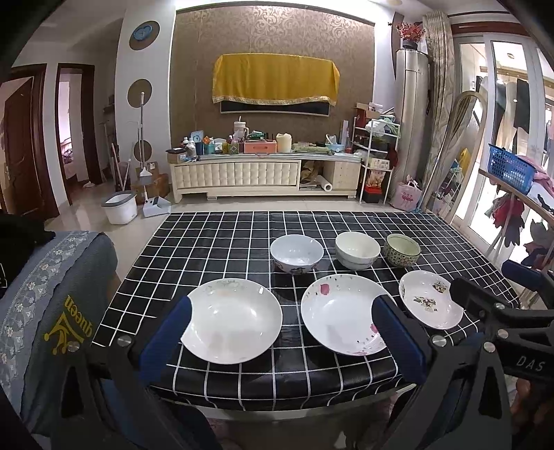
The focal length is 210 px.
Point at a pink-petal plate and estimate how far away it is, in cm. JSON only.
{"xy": [341, 313], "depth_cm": 35.7}
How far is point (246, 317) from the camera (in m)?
0.333
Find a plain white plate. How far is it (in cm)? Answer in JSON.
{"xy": [232, 320], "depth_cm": 32.4}
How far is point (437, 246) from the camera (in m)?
0.567
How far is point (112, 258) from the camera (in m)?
0.597
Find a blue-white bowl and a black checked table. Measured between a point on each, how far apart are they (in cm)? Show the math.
Blue-white bowl: pixel (297, 253), depth ≈ 48.7 cm
Black checked table: pixel (222, 242), depth ≈ 54.2 cm
Offset across the image ≈ 19.3 cm
Depth offset = 54.2 - 48.7 = 5.5 cm
Total distance = √(offset across the image² + depth offset²) = √(19.3² + 5.5²) = 20.1 cm
